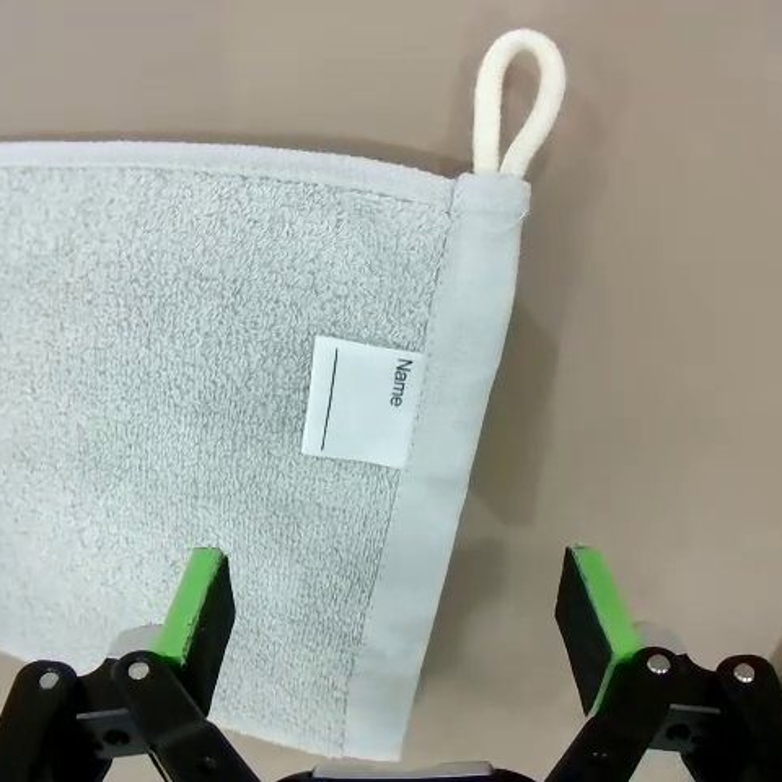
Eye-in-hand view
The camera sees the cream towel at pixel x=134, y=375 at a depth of 153 mm.
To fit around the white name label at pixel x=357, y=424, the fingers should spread 27 mm.
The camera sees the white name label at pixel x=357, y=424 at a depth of 153 mm.
